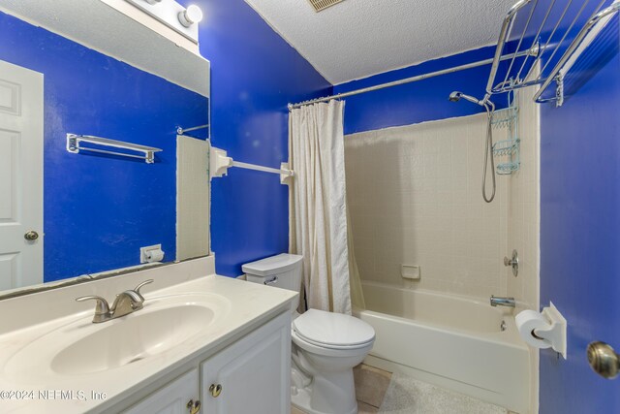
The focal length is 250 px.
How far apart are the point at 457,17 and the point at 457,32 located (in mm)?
171

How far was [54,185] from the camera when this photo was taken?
0.81 m

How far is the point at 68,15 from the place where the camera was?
867 mm

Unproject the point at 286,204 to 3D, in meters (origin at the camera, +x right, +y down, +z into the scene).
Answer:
(-0.18, -0.02, 1.94)

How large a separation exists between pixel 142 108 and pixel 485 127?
7.66ft

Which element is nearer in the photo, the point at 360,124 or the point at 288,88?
the point at 288,88

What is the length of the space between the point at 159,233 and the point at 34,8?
0.84 m

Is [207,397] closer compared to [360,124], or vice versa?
[207,397]

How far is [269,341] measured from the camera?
92 centimetres

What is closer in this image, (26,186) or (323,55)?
(26,186)

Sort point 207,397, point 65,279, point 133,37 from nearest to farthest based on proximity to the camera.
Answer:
point 207,397 < point 65,279 < point 133,37

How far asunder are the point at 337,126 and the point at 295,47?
0.82 m

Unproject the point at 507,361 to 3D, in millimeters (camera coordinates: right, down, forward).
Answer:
(1090, 851, 1388)

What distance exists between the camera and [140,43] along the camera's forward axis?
1.06 m

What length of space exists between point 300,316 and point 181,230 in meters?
0.85

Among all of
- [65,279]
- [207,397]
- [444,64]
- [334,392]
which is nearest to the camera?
[207,397]

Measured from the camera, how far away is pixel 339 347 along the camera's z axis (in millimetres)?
1236

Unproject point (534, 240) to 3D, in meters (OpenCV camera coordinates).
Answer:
(1.07, 0.16, 1.20)

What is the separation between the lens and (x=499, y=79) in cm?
197

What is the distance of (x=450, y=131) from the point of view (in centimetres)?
215

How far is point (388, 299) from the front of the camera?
2.35 metres

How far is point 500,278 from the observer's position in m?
1.99

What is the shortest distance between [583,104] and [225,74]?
4.97ft
